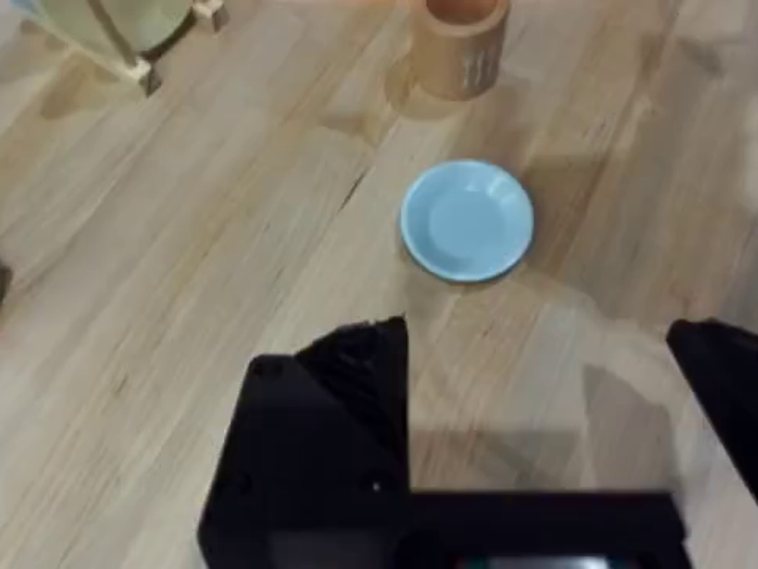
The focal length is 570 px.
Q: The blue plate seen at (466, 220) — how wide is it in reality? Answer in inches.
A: Approximately 3.1 in.
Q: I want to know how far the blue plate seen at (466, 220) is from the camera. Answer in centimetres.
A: Approximately 34.9 cm.
